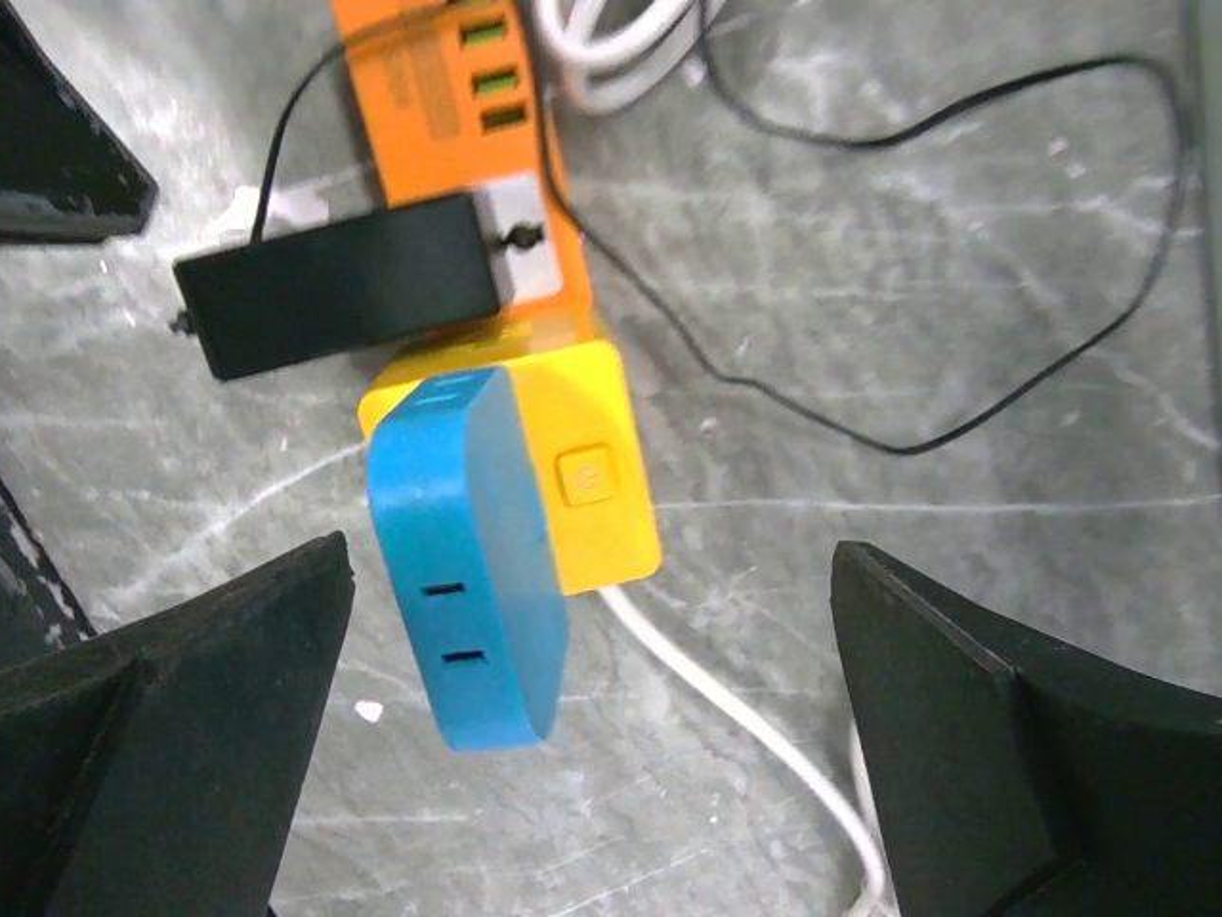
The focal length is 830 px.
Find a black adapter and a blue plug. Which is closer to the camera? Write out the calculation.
Black adapter: at (335, 287), depth ≈ 18.9 cm
Blue plug: at (468, 554), depth ≈ 13.4 cm
Depths: 13.4 < 18.9
Closer to the camera: blue plug
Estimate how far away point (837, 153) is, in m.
0.26
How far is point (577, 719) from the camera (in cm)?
31.1
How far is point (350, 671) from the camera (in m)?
0.30
